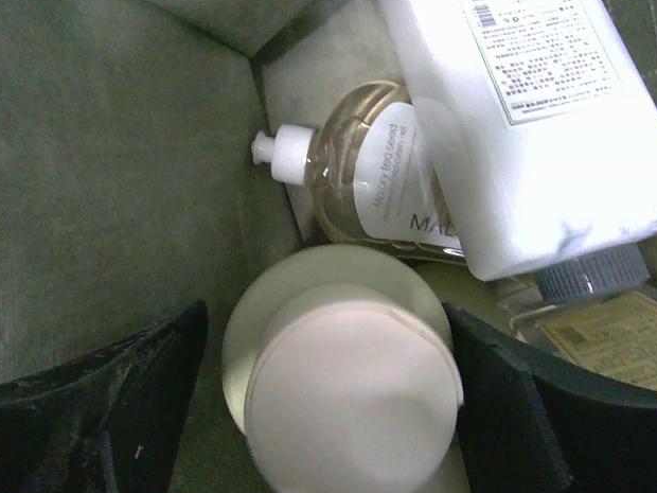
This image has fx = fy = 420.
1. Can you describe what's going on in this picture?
A gripper with two dark fingers is positioned around a pale, round-topped item inside a grey-green container. Nearby are a clear bottle of yellowish liquid with a white top and a large white bottle with a printed label and a dark cap. Part of another item with a yellowish label shows at the right edge.
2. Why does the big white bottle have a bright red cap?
Its cap is dark grey, not red.
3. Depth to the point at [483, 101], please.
15.1 cm.
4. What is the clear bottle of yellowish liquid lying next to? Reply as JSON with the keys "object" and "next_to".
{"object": "clear bottle of yellowish liquid", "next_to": "large white bottle"}
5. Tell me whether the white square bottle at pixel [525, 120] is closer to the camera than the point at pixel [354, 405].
No.
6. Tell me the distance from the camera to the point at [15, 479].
6.0 cm.
